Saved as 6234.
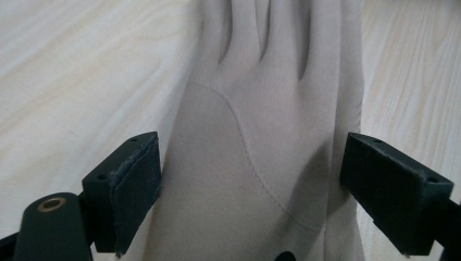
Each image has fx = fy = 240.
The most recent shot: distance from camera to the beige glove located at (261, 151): 116 mm
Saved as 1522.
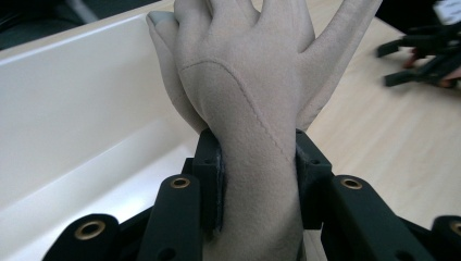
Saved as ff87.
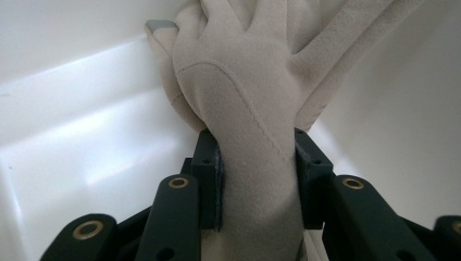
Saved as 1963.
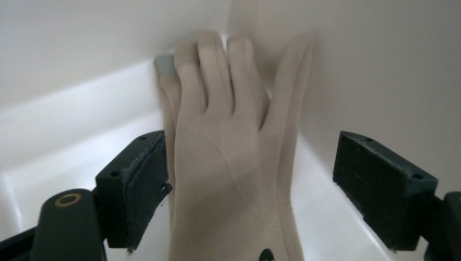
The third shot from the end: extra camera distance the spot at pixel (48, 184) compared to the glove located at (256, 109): 171 mm
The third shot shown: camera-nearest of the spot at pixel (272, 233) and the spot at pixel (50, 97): the spot at pixel (272, 233)
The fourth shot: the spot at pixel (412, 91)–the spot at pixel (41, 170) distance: 255 mm
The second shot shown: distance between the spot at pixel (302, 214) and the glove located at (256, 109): 42 mm
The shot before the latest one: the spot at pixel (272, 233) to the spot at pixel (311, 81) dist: 78 mm
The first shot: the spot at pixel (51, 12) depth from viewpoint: 148 mm
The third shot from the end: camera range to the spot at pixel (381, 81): 433 mm
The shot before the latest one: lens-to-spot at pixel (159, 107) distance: 184 mm
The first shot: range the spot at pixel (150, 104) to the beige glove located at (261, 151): 69 mm
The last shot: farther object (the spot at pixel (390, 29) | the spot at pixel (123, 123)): the spot at pixel (123, 123)
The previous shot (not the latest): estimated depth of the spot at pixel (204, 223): 79 mm
